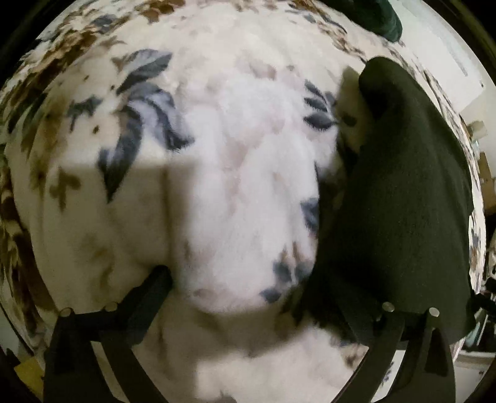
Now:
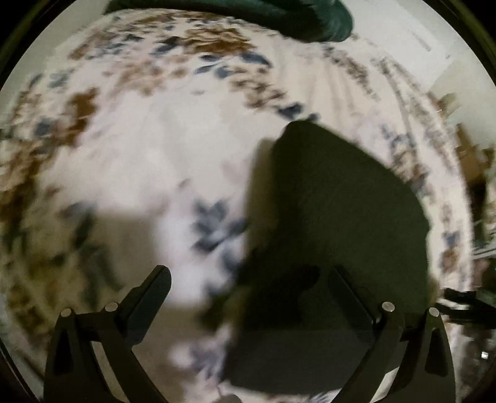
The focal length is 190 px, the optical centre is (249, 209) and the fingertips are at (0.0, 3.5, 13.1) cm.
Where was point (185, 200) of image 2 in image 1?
[295, 78]
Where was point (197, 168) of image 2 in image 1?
[302, 63]
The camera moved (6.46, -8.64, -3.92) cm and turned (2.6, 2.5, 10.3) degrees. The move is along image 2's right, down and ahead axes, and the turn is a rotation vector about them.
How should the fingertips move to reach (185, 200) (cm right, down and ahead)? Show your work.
In image 1: (295, 78)
Lens distortion: too large to triangulate
Estimated depth ≈ 15.5 cm
Right of the camera ≈ -5.4 cm
Down from the camera ≈ -0.8 cm
Offset = (right, down, depth) − fingertips = (-5.4, -0.8, 15.5) − (0.0, 3.5, 13.1) = (-5.4, -4.3, 2.4) cm
Between the fingers? no
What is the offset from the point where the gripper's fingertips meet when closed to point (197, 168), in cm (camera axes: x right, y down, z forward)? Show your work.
In image 1: (302, 63)
Lens distortion: too large to triangulate
Estimated depth ≈ 16.5 cm
Right of the camera ≈ -4.6 cm
Down from the camera ≈ -3.7 cm
Offset = (right, down, depth) − fingertips = (-4.6, -3.7, 16.5) − (0.0, 3.5, 13.1) = (-4.6, -7.2, 3.4) cm
Between the fingers? no
